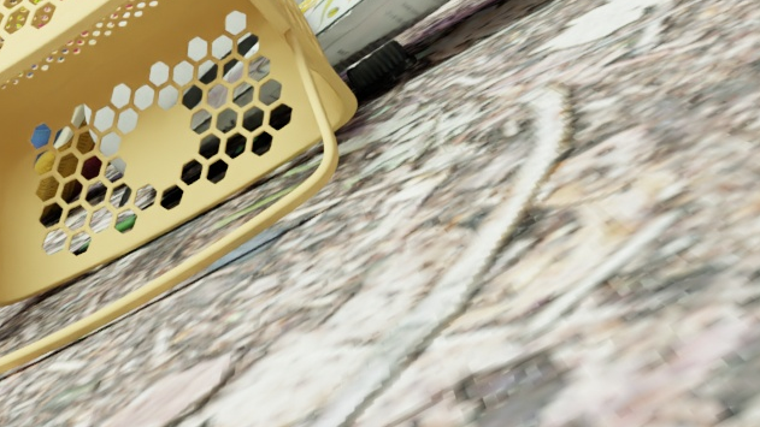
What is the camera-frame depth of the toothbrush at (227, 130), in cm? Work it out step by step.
Edge pixels: (43, 247), (405, 48)
Physical size across the line of sight ≈ 18.9 cm
Size in pixels = √((405 − 43)² + (247 − 48)²) = 413 px
Focal length ≈ 1110 px
Depth = focal length × physical size / size in pixels = 1110 × 18.9 / 413 = 50.8 cm
